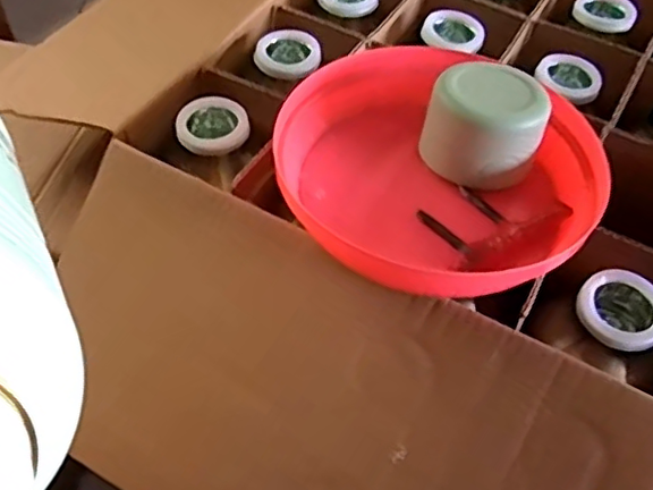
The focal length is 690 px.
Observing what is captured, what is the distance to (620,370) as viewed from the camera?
0.47m

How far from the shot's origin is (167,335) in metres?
0.51

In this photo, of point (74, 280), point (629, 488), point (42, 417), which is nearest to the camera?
point (42, 417)

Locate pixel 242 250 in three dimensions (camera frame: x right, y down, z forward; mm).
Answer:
(-62, 4, 504)

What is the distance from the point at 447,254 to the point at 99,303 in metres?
0.26

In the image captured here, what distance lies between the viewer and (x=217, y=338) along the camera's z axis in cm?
50.4

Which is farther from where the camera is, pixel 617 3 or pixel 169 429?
pixel 617 3

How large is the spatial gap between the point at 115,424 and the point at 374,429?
7.56 inches

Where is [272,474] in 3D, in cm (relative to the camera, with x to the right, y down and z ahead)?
(-3.8, 16.0, 47.9)

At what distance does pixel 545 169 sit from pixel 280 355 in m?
0.25

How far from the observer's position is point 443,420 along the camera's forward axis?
45.0cm

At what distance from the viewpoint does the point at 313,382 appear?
1.579ft

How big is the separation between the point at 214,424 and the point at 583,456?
0.816ft

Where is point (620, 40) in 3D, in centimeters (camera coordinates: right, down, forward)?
(29.2, -20.3, 68.3)

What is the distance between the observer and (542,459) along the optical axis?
431 millimetres

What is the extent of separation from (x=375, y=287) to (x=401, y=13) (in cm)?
34.4

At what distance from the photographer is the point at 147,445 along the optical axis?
49.9 centimetres

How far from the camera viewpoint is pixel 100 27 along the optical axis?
0.77 m

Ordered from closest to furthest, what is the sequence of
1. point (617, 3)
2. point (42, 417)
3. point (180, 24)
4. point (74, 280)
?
point (42, 417) → point (74, 280) → point (617, 3) → point (180, 24)

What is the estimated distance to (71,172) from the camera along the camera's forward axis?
0.69 metres

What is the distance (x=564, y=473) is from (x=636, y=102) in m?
0.39

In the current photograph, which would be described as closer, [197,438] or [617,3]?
[197,438]
